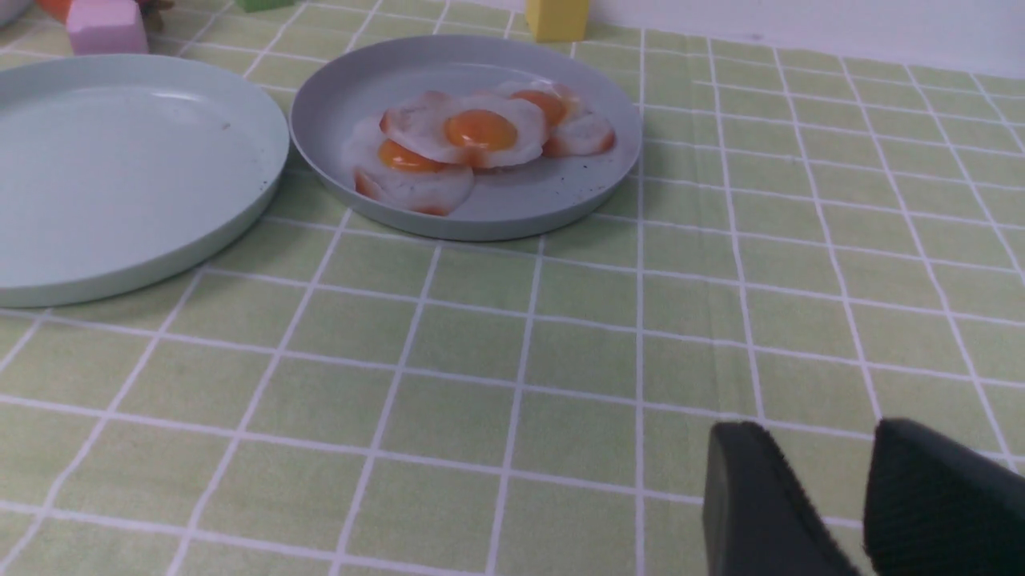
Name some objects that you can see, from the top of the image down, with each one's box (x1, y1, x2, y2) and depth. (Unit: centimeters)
1. gray plate: [291, 35, 641, 242]; 37.3 cm
2. gray plate: [0, 54, 289, 307]; 35.5 cm
3. fried egg: [493, 80, 616, 158]; 40.6 cm
4. fried egg: [380, 91, 549, 169]; 37.6 cm
5. fried egg: [341, 115, 474, 216]; 36.7 cm

